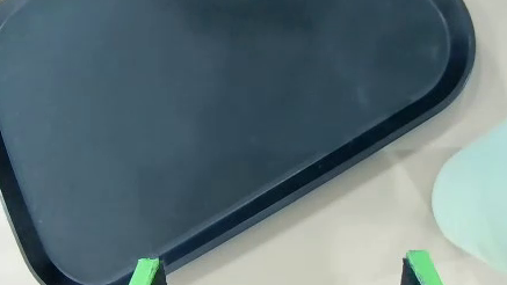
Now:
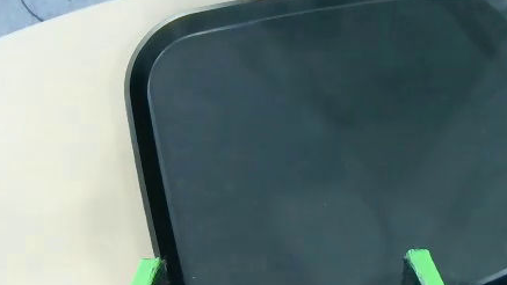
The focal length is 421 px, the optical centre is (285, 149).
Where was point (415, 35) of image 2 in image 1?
out of view
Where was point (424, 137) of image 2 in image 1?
[218, 9]
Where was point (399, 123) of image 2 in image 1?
[188, 6]
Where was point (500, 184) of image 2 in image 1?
[330, 25]
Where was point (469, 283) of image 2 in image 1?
[318, 151]
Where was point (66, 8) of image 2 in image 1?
hidden
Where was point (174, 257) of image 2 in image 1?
[24, 204]
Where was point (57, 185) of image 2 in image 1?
out of view
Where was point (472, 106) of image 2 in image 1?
out of view
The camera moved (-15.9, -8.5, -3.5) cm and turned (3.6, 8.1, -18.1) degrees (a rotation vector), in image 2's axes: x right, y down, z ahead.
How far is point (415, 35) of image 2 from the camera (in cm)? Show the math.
Match in image 1: out of view, so can't triangulate
Depth ≈ 32.3 cm
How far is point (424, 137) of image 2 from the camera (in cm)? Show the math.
Match in image 1: (218, 9)
Lens distortion: too large to triangulate
Depth ≈ 30.7 cm
